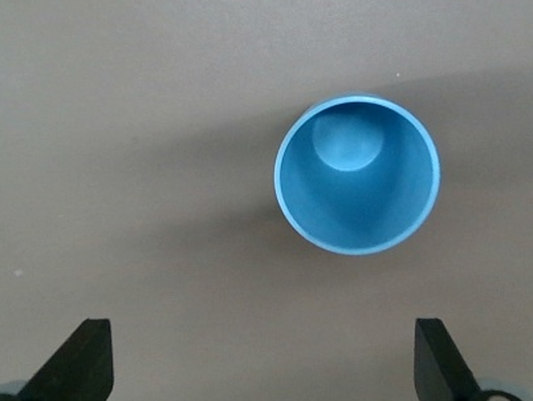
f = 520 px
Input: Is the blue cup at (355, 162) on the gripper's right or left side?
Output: Looks like right.
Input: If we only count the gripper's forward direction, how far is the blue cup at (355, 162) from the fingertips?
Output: 0.188m or so.
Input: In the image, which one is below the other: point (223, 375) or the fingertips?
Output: Point (223, 375) appears below the fingertips in the image.
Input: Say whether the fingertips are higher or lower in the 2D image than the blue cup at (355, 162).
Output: In the 2D image, the fingertips appear lower than the blue cup at (355, 162).
